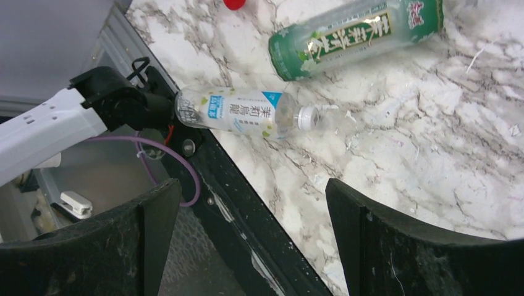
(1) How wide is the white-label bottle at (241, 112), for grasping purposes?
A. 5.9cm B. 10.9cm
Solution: A.
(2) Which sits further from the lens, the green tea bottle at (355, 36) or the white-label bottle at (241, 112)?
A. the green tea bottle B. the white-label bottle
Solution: B.
